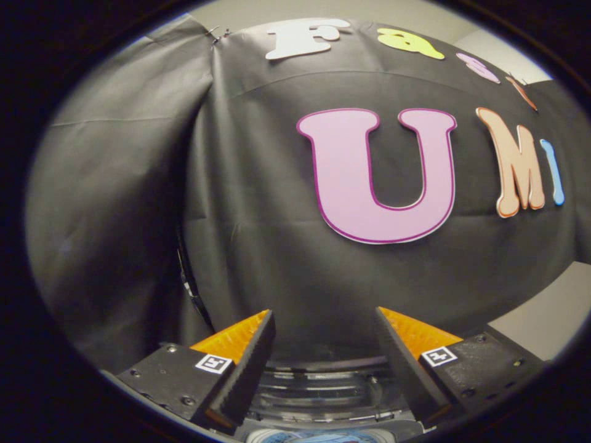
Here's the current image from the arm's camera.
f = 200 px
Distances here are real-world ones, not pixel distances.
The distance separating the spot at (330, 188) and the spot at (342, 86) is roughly 262 millimetres.
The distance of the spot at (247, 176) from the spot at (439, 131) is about 398 millimetres.
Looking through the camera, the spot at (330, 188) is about 360 millimetres away.
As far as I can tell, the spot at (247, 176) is 388 millimetres from the camera.
